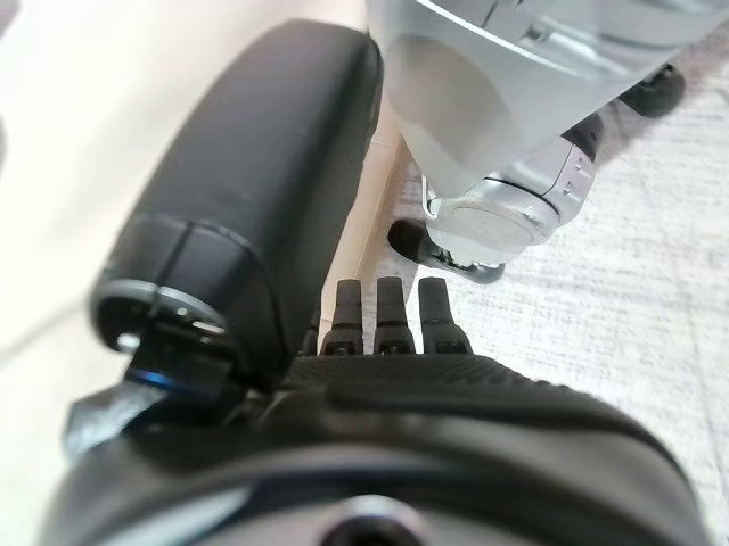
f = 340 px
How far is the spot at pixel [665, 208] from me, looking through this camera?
Approximately 0.483 m
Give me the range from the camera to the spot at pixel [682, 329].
Approximately 0.456 m
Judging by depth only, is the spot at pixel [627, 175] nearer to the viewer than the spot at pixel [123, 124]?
No
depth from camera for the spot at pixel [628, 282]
Approximately 0.484 m
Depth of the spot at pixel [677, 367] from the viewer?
Approximately 0.453 m
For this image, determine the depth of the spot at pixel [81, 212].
Approximately 0.327 m
